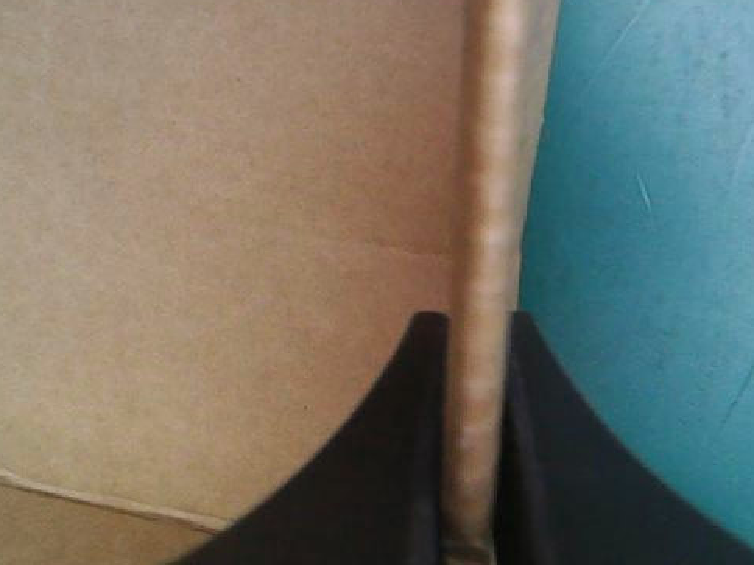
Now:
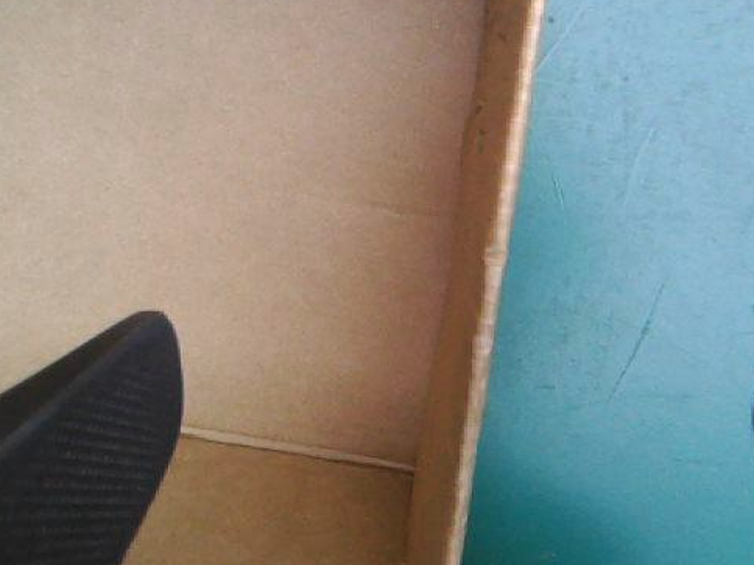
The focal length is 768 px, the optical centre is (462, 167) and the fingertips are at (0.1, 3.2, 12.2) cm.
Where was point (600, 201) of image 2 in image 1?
[697, 203]
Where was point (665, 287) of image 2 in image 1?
out of view
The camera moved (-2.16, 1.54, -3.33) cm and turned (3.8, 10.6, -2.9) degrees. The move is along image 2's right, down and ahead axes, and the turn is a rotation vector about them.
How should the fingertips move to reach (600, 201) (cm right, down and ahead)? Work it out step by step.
In image 1: (697, 203)
Lens distortion: small
Corrected for the turn = (697, 203) rotated by (-3.8, -10.6, 2.9) degrees = (546, 260)
Shift in y = 260 - 201 = 59 px
Pixels from centre = 260 - 167 = 93 px
Depth = (focal length · move down - pixels from centre · move ahead) / shift = (768 · 1.54 - 93 · (-3.33)) / 59 = (1182.72 - (-309.69)) / 59 = 1492.41 / 59 = 25.3 cm
Right of the camera = (x - centre x) · depth / focal length = (600 - 462) · 25.3 / 768 = 4.5 cm
Down from the camera = (y - centre y) · depth / focal length = (201 - 167) · 25.3 / 768 = 1.1 cm
Offset = (right, down, depth) - fingertips = (4.5, 1.1, 25.3) - (0.1, 3.2, 12.2) = (4.4, -2.1, 13.1) cm
Is that point where the fingertips would close? no
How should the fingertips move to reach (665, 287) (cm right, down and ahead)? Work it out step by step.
In image 1: out of view, so can't triangulate
Estimated depth ≈ 25.6 cm
Right of the camera = (x - centre x) · depth / focal length = (665 - 462) · 25.6 / 768 = 6.8 cm
Down from the camera = (y - centre y) · depth / focal length = (287 - 167) · 25.6 / 768 = 4.0 cm
Offset = (right, down, depth) - fingertips = (6.8, 4.0, 25.6) - (0.1, 3.2, 12.2) = (6.7, 0.8, 13.4) cm
Is that point where the fingertips would close? no
